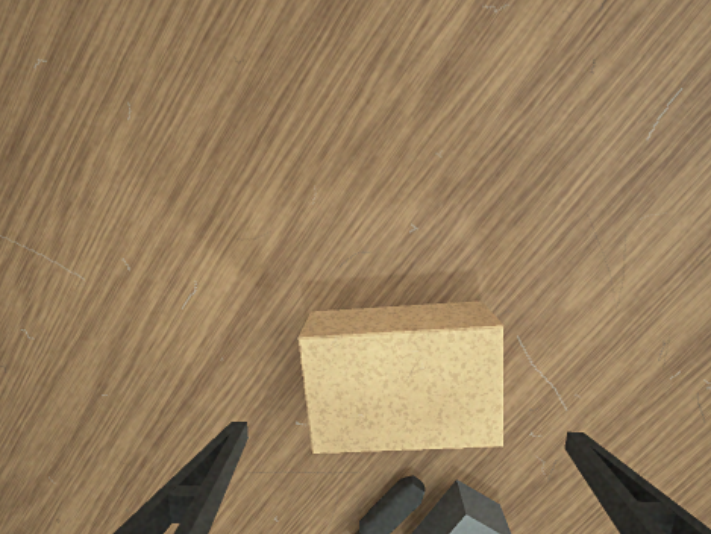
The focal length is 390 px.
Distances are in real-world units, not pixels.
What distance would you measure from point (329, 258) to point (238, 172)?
0.176 ft

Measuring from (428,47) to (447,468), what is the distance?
0.192m

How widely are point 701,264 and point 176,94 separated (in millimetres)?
232

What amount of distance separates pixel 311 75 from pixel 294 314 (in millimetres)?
102

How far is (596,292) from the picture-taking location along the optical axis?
17.3 centimetres

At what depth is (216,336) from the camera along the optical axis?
7.34 inches

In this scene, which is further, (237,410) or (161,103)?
(237,410)

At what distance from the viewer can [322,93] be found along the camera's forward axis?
161 millimetres

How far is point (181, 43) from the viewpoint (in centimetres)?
16.0

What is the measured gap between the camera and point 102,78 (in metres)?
0.164

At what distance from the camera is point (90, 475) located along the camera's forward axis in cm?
20.7

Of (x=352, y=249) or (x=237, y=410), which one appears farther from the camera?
(x=237, y=410)

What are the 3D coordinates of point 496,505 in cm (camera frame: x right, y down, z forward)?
(7.1, 12.0, 19.5)

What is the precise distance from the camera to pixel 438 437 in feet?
0.511

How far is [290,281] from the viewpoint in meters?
0.179

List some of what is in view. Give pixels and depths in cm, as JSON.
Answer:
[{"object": "block", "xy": [460, 531], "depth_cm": 17.7}, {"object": "plug", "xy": [387, 513], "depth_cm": 19.1}, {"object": "box", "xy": [404, 378], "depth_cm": 15.1}]

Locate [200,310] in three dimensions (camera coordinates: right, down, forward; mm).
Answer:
(-73, 20, 184)
